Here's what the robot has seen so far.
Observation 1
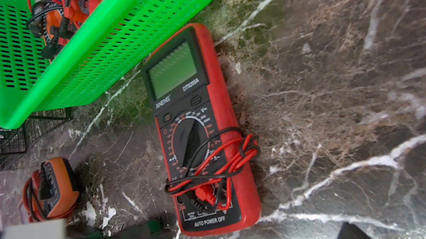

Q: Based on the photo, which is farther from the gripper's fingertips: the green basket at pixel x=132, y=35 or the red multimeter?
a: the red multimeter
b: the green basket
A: b
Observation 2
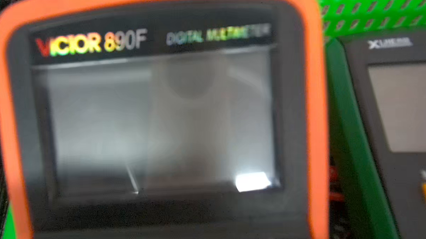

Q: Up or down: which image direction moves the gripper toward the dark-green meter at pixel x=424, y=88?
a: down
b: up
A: b
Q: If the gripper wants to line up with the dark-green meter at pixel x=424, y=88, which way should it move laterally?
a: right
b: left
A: a
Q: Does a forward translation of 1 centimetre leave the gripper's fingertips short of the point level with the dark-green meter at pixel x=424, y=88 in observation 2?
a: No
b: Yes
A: b
